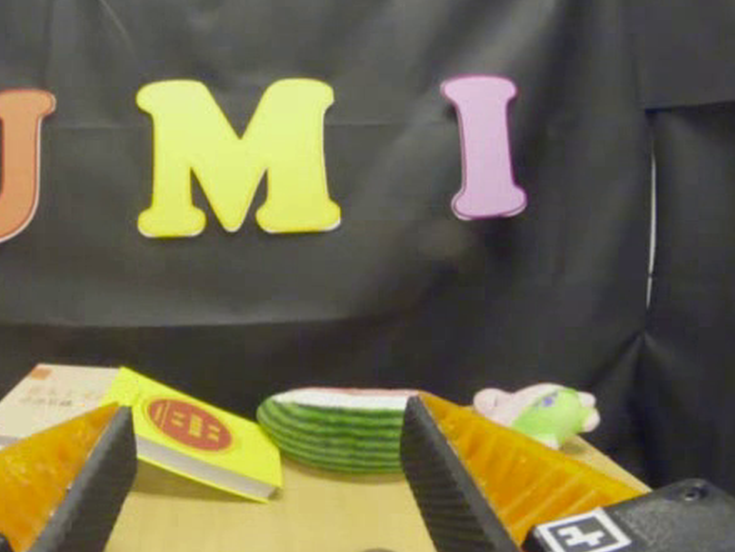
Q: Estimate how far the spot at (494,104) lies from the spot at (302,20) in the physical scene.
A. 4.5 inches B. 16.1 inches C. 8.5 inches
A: B. 16.1 inches
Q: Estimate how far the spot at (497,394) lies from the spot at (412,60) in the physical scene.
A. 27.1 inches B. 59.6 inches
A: A. 27.1 inches
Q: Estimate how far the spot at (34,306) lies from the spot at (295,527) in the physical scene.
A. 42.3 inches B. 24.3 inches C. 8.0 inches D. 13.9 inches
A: B. 24.3 inches
